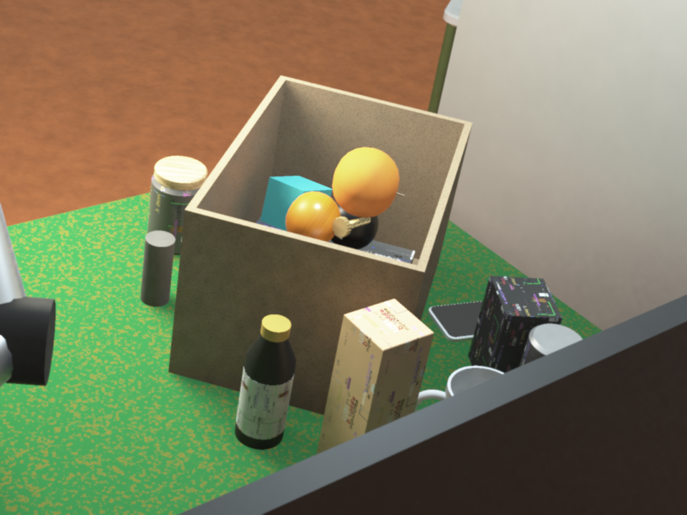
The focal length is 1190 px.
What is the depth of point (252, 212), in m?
1.57
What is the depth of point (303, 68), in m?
3.75
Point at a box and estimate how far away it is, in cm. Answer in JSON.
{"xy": [510, 320], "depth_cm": 135.8}
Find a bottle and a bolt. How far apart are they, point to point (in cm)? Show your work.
Bottle: pixel (266, 386), depth ≈ 123.3 cm
Bolt: pixel (346, 224), depth ≈ 138.9 cm
Offset across the image ≈ 19.1 cm
Depth offset = 138.9 − 123.3 = 15.6 cm
Distance = √(offset across the image² + depth offset²) = √(19.1² + 15.6²) = 24.7 cm
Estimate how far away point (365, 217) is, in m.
1.43
